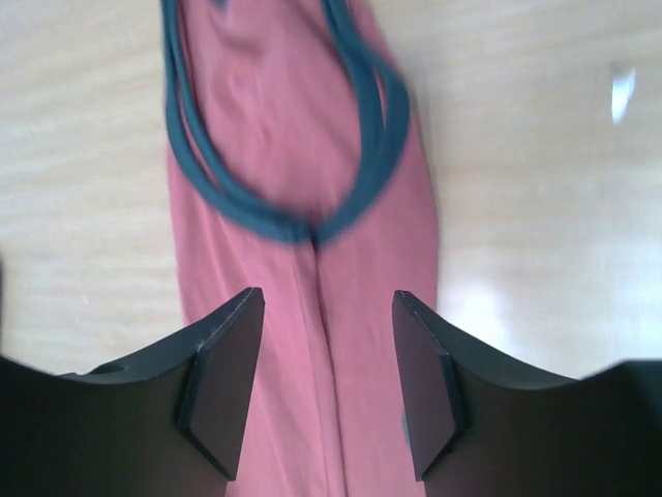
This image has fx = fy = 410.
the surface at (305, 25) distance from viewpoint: 0.271m
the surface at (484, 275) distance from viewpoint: 0.249m
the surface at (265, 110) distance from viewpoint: 0.296m
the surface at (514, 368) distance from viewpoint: 0.075m
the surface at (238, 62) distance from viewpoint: 0.300m
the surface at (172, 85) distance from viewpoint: 0.322m
